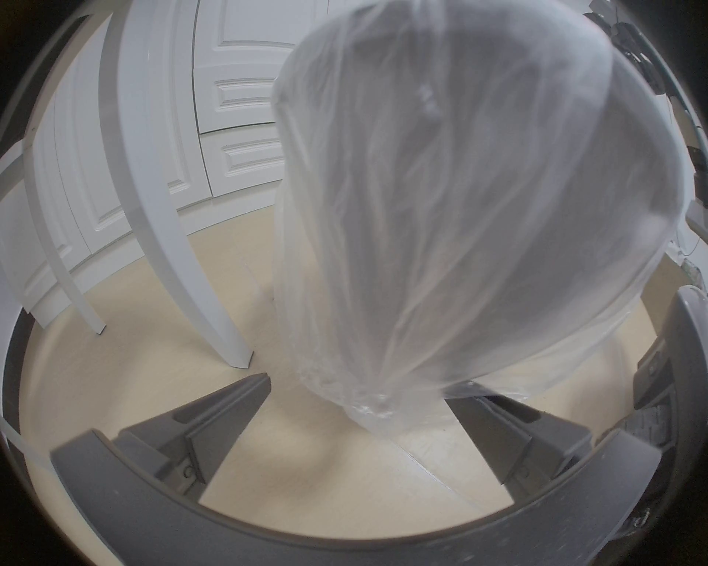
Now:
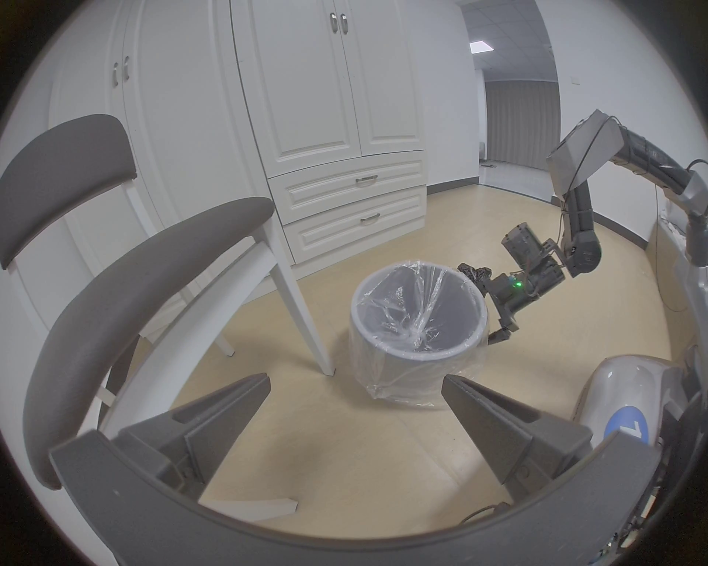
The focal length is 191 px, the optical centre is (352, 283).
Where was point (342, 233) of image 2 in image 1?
[284, 160]
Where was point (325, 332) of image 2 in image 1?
[242, 287]
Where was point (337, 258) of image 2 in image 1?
[275, 197]
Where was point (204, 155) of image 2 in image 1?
out of view
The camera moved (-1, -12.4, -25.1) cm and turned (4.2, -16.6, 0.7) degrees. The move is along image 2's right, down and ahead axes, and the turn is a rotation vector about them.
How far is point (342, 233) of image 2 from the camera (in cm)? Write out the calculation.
In image 1: (284, 160)
Lens distortion: too large to triangulate
Estimated depth ~ 84.9 cm
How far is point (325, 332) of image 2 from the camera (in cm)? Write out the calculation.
In image 1: (242, 287)
Lens distortion: too large to triangulate
Estimated depth ~ 59.6 cm
